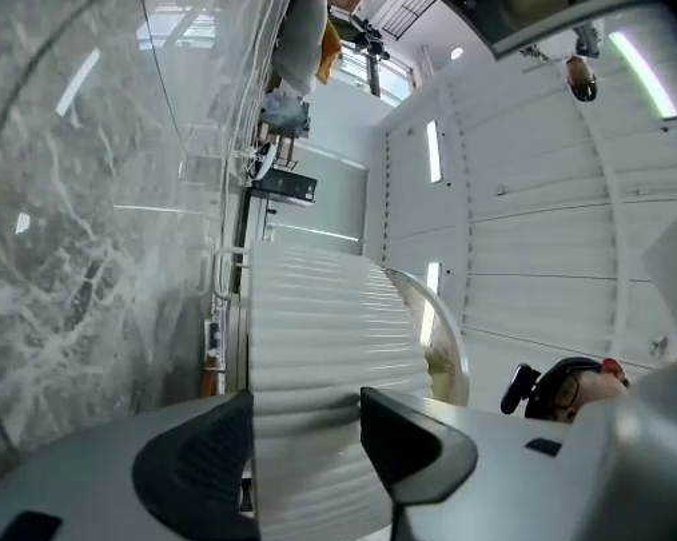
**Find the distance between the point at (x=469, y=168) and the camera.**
The point at (x=469, y=168) sits about 265 cm away.

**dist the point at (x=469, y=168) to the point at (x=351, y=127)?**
It comes to 276 cm.

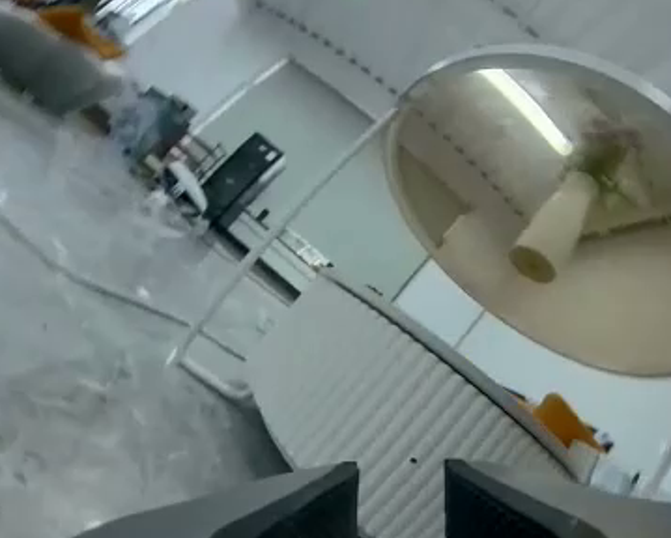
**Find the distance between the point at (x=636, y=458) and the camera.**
The point at (x=636, y=458) sits about 70 cm away.

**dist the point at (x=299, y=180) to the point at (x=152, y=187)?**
It comes to 219 cm.

